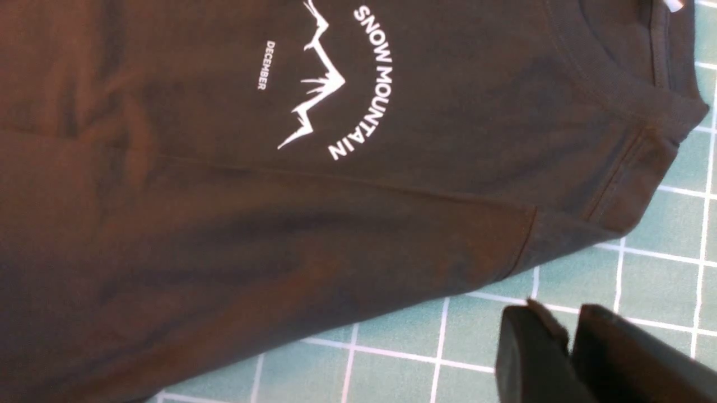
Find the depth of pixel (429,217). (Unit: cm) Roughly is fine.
About 29 centimetres
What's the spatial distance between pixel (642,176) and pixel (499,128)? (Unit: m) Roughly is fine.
About 0.09 metres
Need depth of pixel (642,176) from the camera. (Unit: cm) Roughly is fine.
About 30 centimetres
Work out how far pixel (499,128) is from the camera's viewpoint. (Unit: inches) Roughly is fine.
About 12 inches
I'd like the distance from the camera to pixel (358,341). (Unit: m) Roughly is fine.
About 0.28 metres
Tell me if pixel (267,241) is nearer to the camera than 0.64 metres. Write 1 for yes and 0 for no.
1
